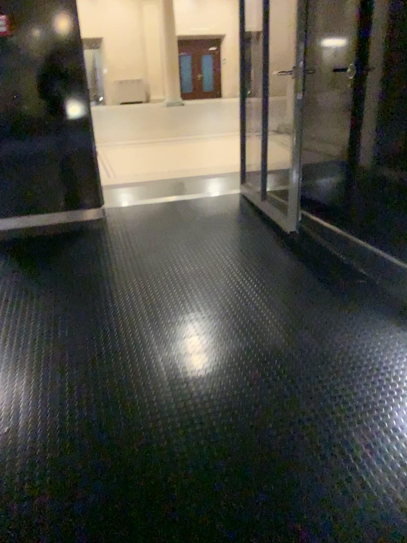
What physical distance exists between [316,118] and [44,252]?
2046 mm

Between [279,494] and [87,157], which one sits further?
[87,157]

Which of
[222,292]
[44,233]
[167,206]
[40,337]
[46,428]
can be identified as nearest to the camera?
[46,428]

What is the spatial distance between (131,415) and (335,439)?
2.54 feet

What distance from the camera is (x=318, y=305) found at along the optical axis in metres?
2.49

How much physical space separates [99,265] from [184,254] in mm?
578

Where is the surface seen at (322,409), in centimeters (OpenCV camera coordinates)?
(47, 57, 177)

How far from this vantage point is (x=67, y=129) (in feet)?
11.4

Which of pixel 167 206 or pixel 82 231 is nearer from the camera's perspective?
pixel 82 231

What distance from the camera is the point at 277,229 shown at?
3.51m

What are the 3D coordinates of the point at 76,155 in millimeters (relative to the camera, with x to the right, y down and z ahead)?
(-1003, -879, 3582)

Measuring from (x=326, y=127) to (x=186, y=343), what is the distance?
1669 millimetres

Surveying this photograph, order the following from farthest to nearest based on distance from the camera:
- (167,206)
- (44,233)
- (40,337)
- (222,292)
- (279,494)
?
(167,206) > (44,233) > (222,292) > (40,337) > (279,494)

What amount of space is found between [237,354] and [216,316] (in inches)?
13.5

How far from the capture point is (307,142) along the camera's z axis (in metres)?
2.99

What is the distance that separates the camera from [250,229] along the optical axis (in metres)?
3.55

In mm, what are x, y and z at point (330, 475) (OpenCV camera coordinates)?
(428, 701, 1508)

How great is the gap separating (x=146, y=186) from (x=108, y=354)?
2734mm

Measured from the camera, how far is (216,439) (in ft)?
5.44

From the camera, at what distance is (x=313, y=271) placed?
112 inches

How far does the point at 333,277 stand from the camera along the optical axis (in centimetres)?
277

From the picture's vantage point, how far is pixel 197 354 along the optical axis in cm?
213
